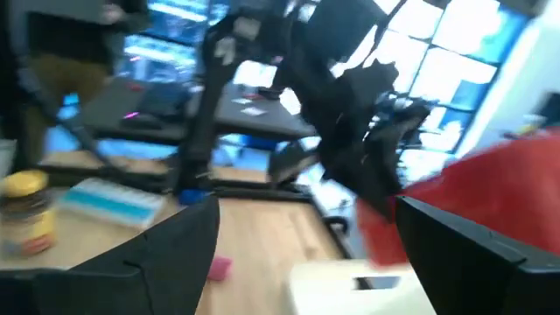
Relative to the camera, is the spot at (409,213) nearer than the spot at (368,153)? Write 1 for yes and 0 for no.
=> 1
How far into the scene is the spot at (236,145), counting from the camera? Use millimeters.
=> 2960
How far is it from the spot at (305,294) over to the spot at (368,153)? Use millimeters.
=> 195
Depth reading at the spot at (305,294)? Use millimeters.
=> 348
